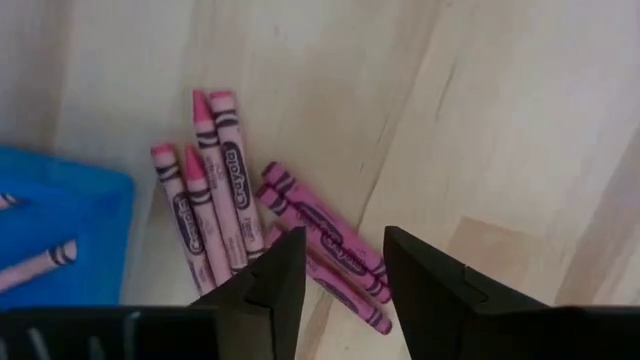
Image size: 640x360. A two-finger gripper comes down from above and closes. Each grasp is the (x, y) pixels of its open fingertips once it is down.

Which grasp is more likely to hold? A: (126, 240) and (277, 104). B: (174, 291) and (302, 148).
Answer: B

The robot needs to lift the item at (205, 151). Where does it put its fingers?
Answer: [[178, 293], [319, 162]]

